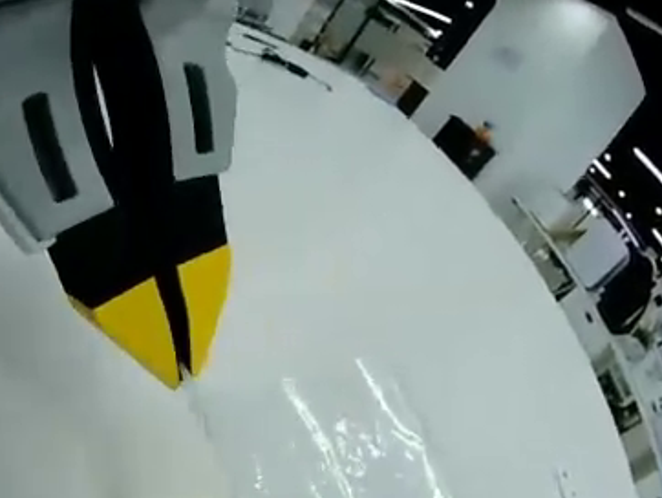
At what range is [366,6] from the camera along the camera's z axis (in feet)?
13.949

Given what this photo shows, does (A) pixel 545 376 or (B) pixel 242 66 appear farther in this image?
(B) pixel 242 66

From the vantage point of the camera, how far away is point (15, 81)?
0.062 metres

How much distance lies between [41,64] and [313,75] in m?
1.196

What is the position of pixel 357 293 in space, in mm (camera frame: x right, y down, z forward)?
(25, 40, 355)

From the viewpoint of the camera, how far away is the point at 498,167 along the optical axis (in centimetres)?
213.1

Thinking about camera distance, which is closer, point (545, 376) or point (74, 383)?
point (74, 383)

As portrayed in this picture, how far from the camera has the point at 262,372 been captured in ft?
0.738

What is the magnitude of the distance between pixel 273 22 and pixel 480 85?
10.660ft

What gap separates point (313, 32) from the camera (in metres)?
4.621

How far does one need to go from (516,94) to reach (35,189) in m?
2.463

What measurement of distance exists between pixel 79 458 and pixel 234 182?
295 mm

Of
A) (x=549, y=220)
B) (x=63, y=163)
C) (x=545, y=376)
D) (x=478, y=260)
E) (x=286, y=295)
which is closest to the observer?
(x=63, y=163)

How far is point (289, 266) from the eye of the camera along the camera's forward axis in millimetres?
320

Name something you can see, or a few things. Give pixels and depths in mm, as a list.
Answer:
- bag [379,438]: 244 mm

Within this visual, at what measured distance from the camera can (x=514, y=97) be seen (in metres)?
2.017

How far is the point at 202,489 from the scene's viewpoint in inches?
5.90

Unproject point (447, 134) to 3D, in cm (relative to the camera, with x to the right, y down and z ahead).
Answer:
(74.4, -71.8, 228.2)
